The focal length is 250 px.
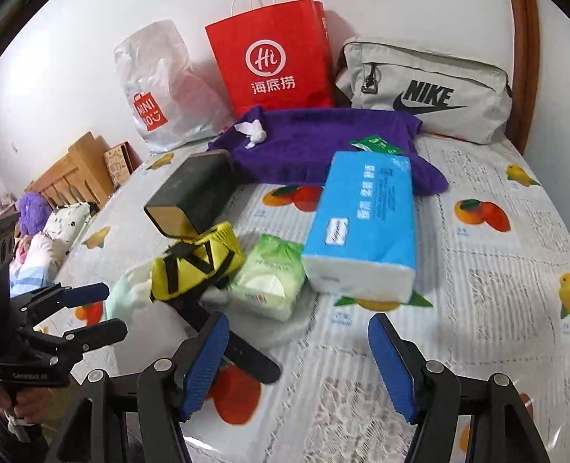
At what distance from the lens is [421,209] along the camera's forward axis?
10.36 inches

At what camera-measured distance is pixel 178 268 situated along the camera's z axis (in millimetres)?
247

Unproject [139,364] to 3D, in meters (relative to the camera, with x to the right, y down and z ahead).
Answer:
(-0.129, 0.112, 0.166)

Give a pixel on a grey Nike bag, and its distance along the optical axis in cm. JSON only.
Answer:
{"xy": [426, 91], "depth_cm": 34.0}

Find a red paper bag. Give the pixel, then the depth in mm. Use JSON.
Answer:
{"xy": [274, 59], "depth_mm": 420}

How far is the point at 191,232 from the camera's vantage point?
0.983ft

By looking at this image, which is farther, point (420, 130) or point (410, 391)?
point (420, 130)

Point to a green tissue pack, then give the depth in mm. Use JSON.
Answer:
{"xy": [269, 276], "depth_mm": 203}

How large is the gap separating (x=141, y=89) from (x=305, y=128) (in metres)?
0.384

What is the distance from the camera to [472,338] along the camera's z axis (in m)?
0.150

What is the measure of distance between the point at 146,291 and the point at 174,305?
64 millimetres

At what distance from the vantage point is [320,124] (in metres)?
0.460

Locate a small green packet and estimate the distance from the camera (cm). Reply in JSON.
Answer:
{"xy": [374, 143], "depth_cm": 35.4}

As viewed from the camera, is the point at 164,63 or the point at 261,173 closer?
the point at 261,173

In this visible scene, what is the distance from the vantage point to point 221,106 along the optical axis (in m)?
0.532

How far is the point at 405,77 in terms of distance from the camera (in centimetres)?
34.7

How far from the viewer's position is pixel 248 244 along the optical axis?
28.5 centimetres

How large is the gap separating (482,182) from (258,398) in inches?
15.48

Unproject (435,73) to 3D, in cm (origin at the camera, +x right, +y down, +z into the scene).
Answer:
(26.5, -29.7, 32.2)

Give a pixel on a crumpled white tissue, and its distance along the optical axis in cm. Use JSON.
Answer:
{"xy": [251, 131], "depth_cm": 47.4}

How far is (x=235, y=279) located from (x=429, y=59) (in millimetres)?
487

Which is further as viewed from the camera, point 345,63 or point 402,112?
point 345,63

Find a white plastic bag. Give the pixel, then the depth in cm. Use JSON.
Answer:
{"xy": [160, 87], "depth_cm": 42.0}
